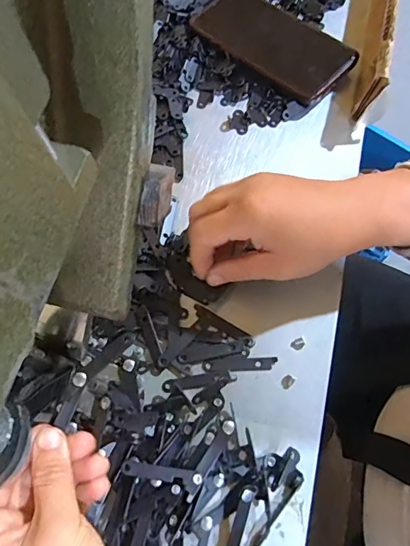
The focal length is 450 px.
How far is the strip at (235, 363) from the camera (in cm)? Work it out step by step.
Opposite edges: (202, 366), (276, 362)
True size ≈ 5.4 cm
Apparent size = √((276 − 202)² + (366 − 362)²) = 74 px
Distance from the camera = focal length × true size ÷ apparent size = 450 × 5.4 ÷ 74 = 32.8 cm
